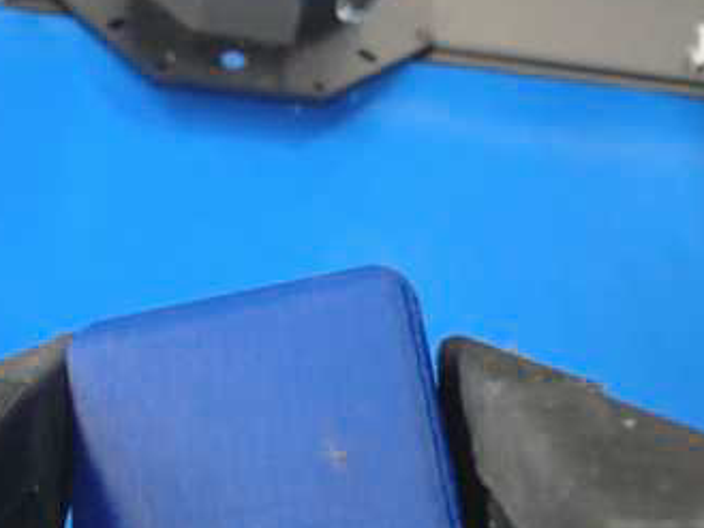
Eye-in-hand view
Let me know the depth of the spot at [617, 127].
about 28.2 inches
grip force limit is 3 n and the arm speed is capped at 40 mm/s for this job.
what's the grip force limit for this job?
the grip force limit is 3 n.
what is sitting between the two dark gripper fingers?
a blue block
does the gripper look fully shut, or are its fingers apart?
fingers apart, around an object
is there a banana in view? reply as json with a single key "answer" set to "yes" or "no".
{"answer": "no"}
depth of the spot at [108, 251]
about 23.9 inches
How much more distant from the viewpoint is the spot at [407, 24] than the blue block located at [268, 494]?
about 23.3 inches
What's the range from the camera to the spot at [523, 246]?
about 25.6 inches
